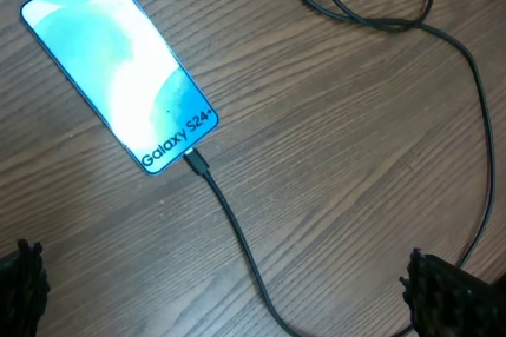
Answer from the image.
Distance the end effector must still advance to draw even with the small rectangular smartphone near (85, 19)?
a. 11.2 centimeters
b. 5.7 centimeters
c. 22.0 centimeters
c.
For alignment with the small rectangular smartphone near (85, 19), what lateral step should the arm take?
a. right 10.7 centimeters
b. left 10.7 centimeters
b.
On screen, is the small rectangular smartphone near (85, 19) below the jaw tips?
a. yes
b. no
b.
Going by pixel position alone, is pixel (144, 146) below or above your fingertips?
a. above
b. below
a.
